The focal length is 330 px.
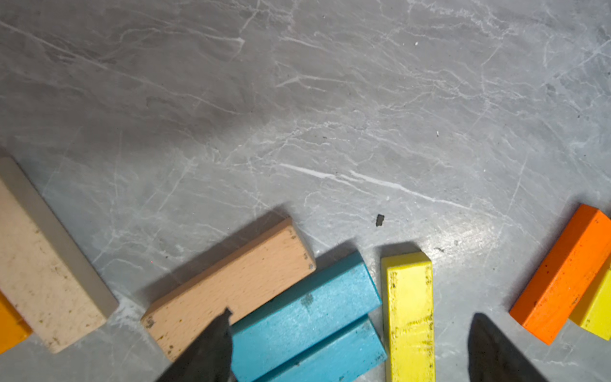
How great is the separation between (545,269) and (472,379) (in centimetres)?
16.2

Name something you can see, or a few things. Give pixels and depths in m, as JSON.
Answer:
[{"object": "tan wooden block", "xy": [230, 290], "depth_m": 0.189}]

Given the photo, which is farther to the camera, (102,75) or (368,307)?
(368,307)

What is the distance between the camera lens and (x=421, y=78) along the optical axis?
0.595 feet

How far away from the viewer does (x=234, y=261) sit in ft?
0.609

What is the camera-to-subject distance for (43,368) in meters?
0.208

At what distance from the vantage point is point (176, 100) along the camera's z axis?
0.179 m

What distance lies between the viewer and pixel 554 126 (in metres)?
0.192

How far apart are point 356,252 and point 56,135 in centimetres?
16.8

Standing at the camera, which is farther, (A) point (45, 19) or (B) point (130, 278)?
(B) point (130, 278)

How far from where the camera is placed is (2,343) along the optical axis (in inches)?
7.42

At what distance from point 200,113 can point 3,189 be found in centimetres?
8.9

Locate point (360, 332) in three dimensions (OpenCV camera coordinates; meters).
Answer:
(0.034, 0.077, 0.200)

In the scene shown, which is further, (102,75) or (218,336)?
(102,75)

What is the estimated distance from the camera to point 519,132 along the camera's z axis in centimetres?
19.2

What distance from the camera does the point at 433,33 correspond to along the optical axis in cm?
17.5

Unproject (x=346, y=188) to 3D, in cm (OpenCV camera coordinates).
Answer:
(2.6, -0.2, 19.5)

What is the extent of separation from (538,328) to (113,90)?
0.950 ft
